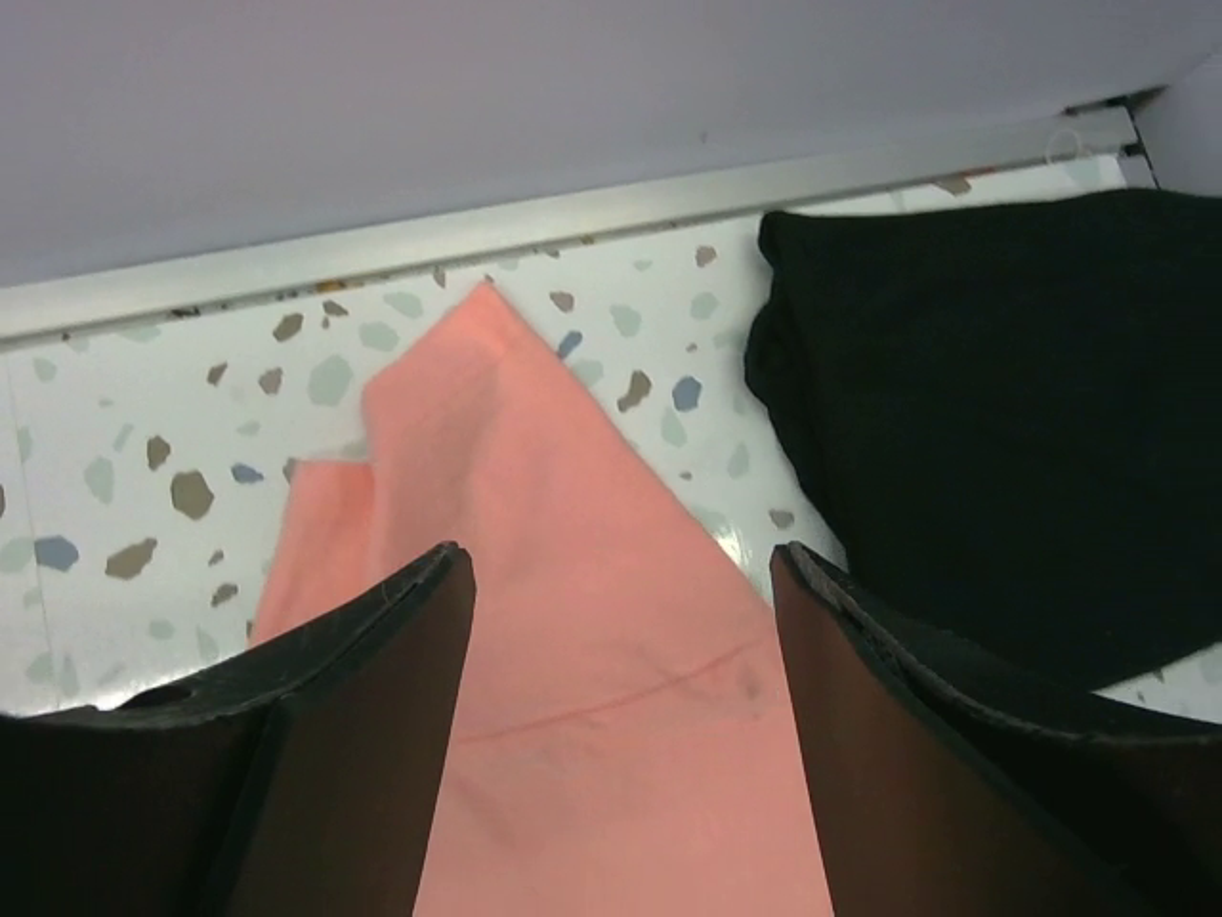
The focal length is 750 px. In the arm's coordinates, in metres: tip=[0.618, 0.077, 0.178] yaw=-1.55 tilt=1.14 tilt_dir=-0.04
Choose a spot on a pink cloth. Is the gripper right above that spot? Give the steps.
Pink cloth: at (621, 782)
Going straight down, the gripper lands at: (571, 615)
Error right in the image ≈ 0.020 m
Error up in the image ≈ -0.063 m
Image right, in the arm's axes = (cos(yaw), sin(yaw)) = (cos(-1.55), sin(-1.55)) = (0.021, -1.000)
Image up, in the arm's axes = (-sin(yaw), cos(yaw)) = (1.000, 0.021)
Move = error right × image right + error up × image up = 0.020 × (0.021, -1.000) + (-0.063) × (1.000, 0.021) = (-0.063, -0.021) m
Goal = tip + move = (0.618, 0.077) + (-0.063, -0.021) = (0.555, 0.056) m
Distance to move = √((-0.063)² + (-0.021)²) = 0.066 m
Lined up (within 0.02 m)? 0.066 ≥ 0.02, so no
